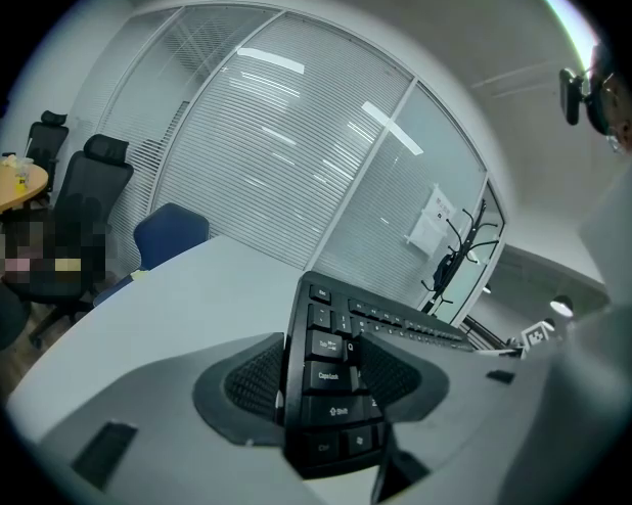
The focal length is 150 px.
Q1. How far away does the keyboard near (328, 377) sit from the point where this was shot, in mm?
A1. Roughly 78 millimetres.

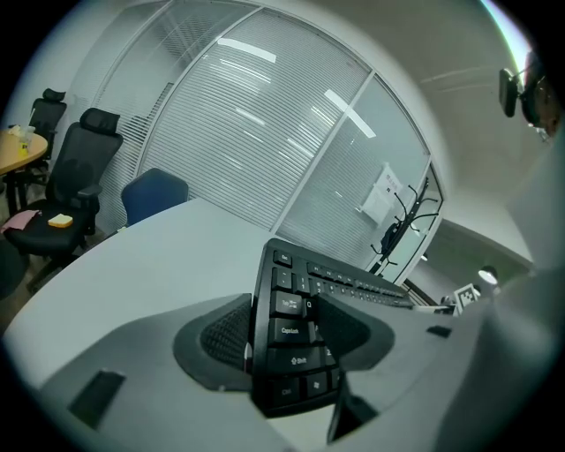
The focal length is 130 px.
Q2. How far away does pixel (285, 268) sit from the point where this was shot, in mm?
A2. Roughly 117 millimetres.

